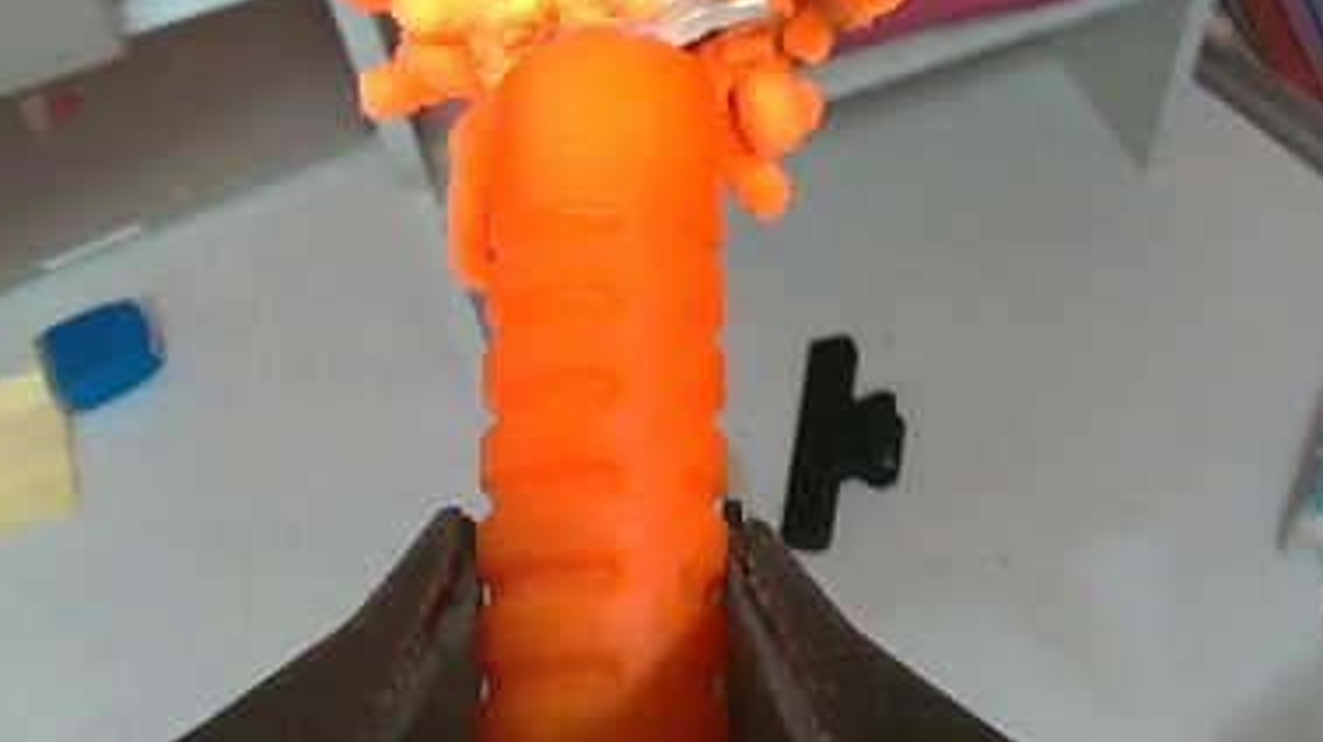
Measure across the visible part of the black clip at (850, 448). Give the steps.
Actual span ≈ 4.3 cm
Opposite edges: (797, 440), (901, 456)
Span in the image = √((901 - 797)² + (456 - 440)²) = 105 px
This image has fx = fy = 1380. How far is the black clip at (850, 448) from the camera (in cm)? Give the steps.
Distance from the camera = focal length × actual span / span in the image = 1380 × 4.3 / 105 = 56.5 cm
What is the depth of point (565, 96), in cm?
14.2
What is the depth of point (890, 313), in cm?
60.2
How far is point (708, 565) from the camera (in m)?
0.130
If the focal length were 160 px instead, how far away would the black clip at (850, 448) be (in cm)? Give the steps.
Distance from the camera = focal length × actual span / span in the image = 160 × 4.3 / 105 = 6.6 cm
